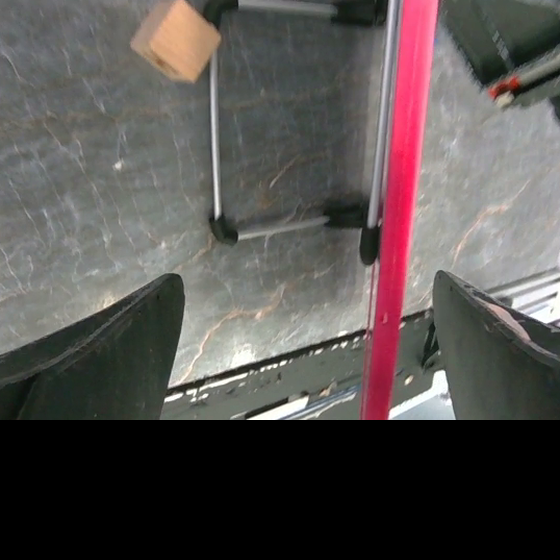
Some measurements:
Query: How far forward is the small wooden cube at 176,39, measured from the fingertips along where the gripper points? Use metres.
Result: 0.137m.
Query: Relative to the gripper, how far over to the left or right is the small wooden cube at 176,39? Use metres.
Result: Left 0.066m.
